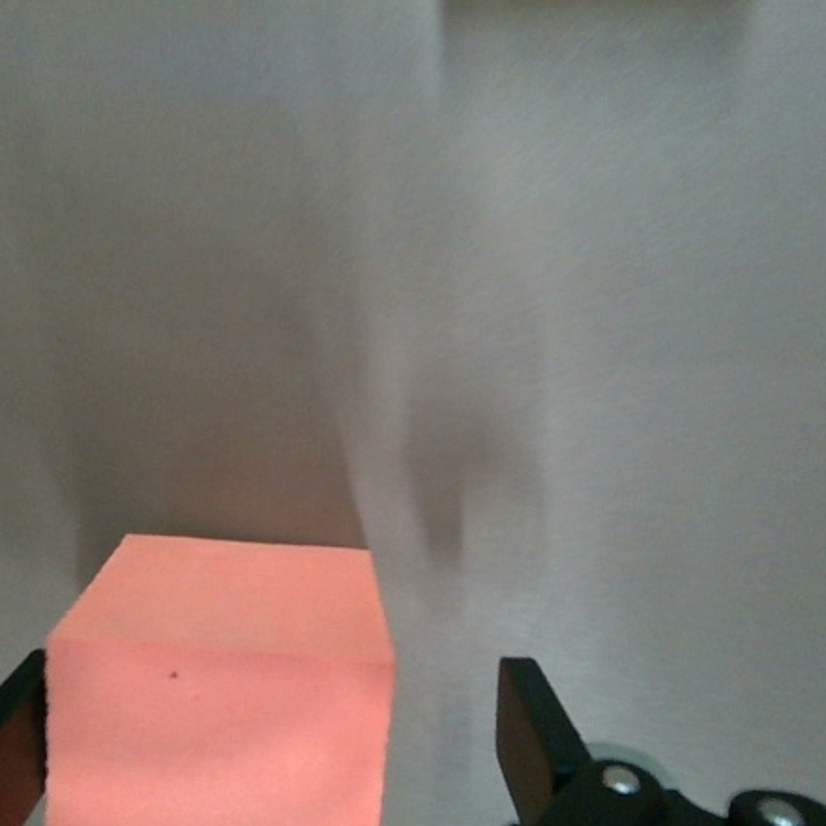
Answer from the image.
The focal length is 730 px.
**How far does the orange cube seen at column 223, row 703 sit from the gripper fingertips? (Unit: m) Round it.**
About 0.04 m

